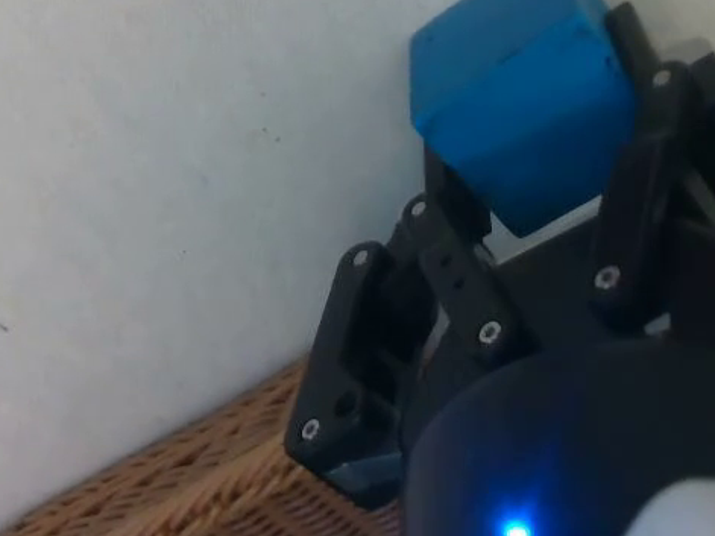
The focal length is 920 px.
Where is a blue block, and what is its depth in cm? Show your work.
Position in the image: (522, 99)
Opposite edges: (443, 159), (609, 40)
Span in pixels = sqrt((609 - 443)**2 + (159 - 40)**2) = 204 px
Actual span ~ 5.0 cm
Distance = focal length * actual span / span in pixels = 920 * 5.0 / 204 = 22.5 cm
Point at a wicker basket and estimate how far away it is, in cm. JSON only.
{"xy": [219, 497], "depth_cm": 28.9}
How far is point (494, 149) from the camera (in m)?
0.23
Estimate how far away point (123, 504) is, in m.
0.34
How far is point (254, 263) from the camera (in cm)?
31.4
